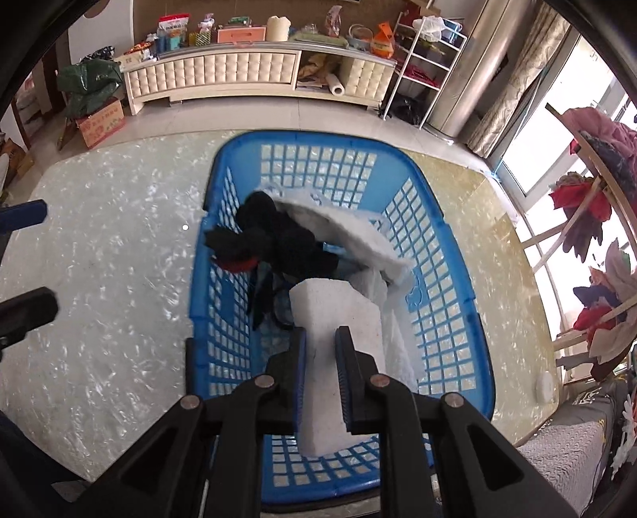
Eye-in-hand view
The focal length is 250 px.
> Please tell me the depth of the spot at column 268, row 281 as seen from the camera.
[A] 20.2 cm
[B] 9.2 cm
A
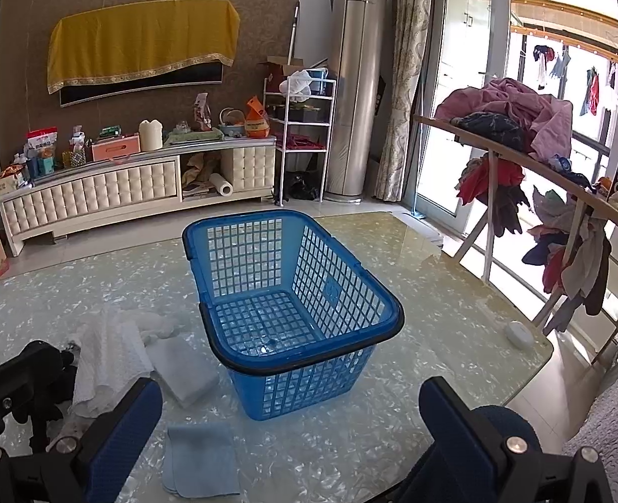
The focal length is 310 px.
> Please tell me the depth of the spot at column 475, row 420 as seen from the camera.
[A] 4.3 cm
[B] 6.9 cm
B
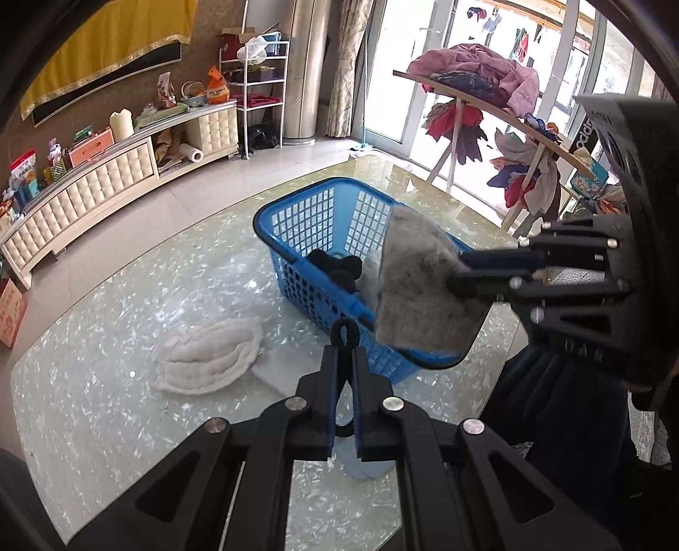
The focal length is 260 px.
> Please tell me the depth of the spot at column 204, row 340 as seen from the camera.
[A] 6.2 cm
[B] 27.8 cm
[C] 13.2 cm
B
